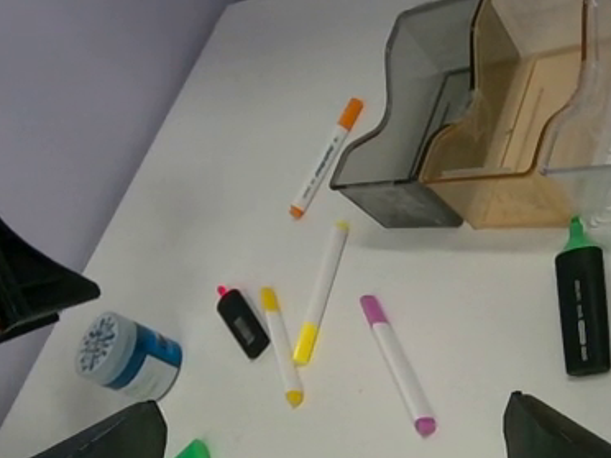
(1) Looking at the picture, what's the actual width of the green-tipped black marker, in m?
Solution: 0.025 m
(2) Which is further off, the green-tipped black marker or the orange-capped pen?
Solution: the orange-capped pen
